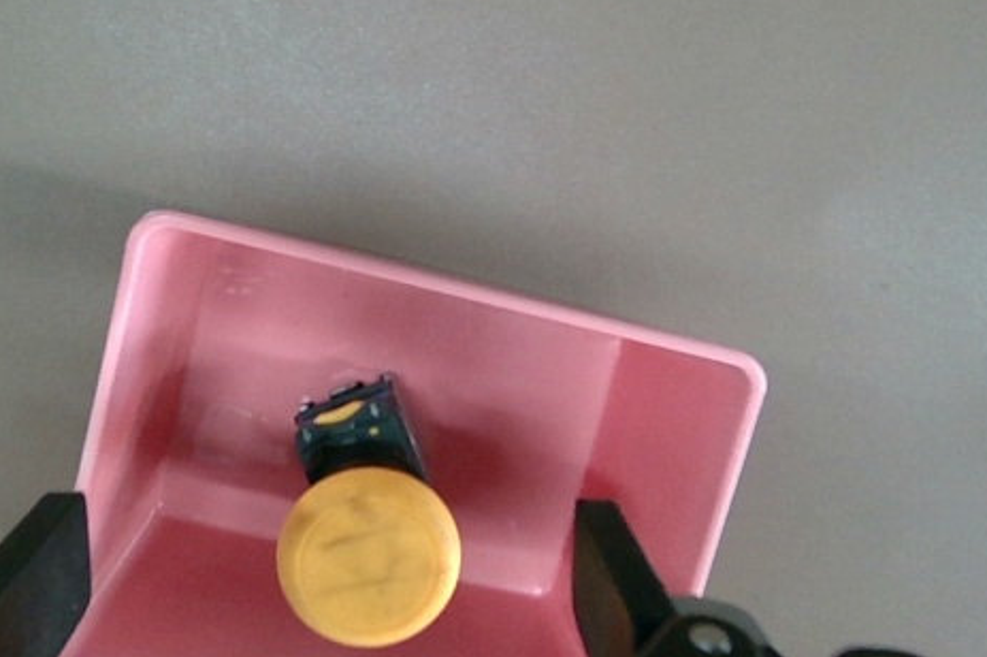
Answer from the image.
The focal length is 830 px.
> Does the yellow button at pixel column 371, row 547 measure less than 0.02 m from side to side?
no
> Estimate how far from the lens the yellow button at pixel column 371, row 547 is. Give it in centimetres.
roughly 17.2 cm
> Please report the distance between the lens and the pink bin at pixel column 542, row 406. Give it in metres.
roughly 0.253 m
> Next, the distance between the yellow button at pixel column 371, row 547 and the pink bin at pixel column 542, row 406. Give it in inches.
roughly 3.8 in
